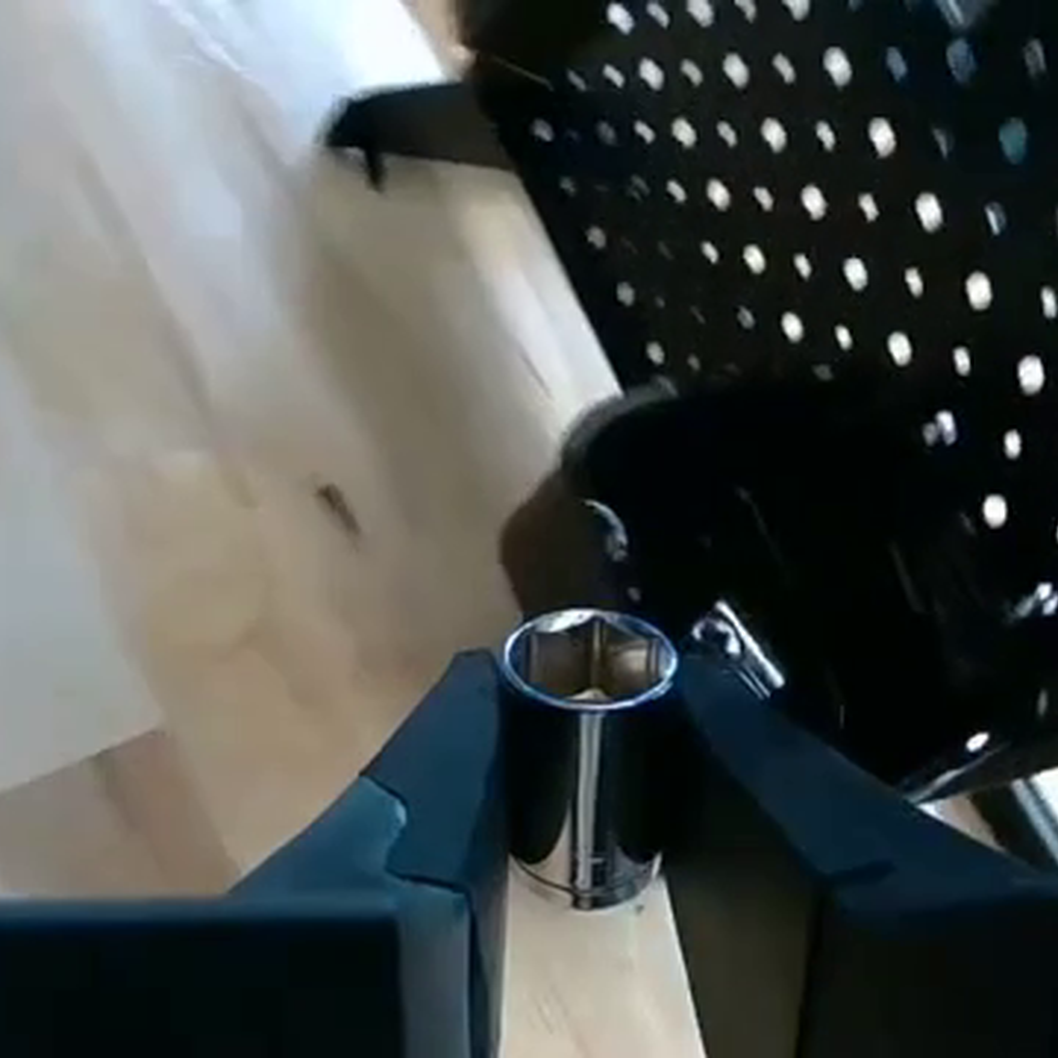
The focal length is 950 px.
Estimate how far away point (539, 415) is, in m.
0.340
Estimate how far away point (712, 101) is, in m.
0.298
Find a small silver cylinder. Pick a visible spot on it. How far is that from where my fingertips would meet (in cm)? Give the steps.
Where the fingertips would meet: pixel (587, 695), depth ≈ 10.9 cm
Small silver cylinder: pixel (589, 662), depth ≈ 10.1 cm
Ahead = object depth - fingertip depth = 10.1 - 10.9 = -0.8 cm
Right of the fingertips ≈ -0.1 cm
Down from the fingertips ≈ -0.5 cm
Straight-line distance = √(ahead² + right² + down²) = √((-0.8)² + (-0.1)² + (-0.5)²) = 0.9 cm
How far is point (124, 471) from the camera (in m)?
0.242
